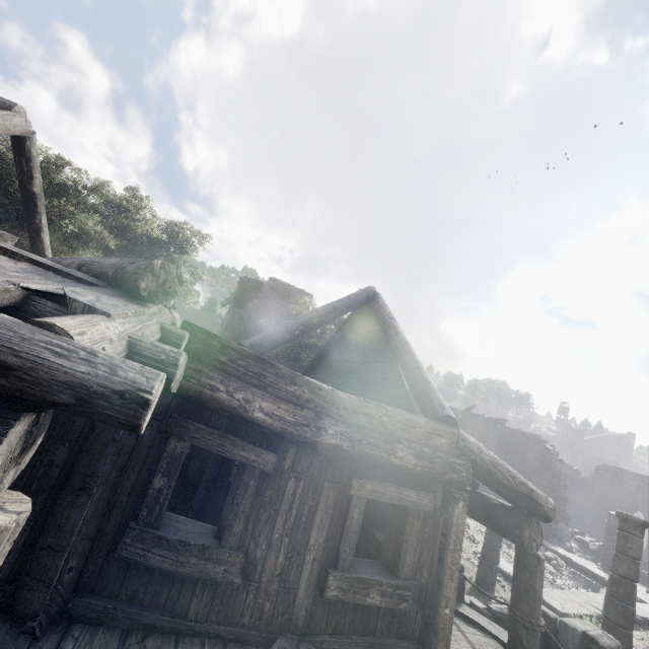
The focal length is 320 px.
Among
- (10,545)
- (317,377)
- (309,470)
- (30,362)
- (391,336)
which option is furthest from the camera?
(317,377)

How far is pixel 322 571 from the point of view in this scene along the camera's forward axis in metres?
4.06

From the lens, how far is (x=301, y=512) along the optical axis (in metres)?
4.09

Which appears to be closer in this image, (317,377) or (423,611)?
(423,611)

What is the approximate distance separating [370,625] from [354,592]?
63cm

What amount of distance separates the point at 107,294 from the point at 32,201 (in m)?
8.19

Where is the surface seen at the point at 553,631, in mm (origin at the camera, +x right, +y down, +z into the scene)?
(4520, 6063, 6414)

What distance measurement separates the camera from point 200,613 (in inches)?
140

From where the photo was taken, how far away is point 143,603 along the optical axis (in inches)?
134

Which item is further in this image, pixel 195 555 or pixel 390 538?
pixel 390 538

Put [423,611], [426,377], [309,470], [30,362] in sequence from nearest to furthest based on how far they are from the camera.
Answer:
[30,362], [309,470], [423,611], [426,377]

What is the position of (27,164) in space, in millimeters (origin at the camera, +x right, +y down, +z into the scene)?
(-6955, -3745, 7609)

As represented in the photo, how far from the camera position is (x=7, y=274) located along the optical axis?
2121 millimetres

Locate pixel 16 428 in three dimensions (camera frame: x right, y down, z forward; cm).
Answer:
(-148, 50, 156)

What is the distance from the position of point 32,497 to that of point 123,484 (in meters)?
0.75

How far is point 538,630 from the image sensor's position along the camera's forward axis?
506 centimetres

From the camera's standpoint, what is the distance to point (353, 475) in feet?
14.3

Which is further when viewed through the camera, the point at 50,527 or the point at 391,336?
the point at 391,336

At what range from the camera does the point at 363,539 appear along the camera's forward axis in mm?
5941

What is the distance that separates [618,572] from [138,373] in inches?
467

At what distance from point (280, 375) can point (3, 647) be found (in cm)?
325

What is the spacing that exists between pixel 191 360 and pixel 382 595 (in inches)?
152

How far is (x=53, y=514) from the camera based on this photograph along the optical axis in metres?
3.16
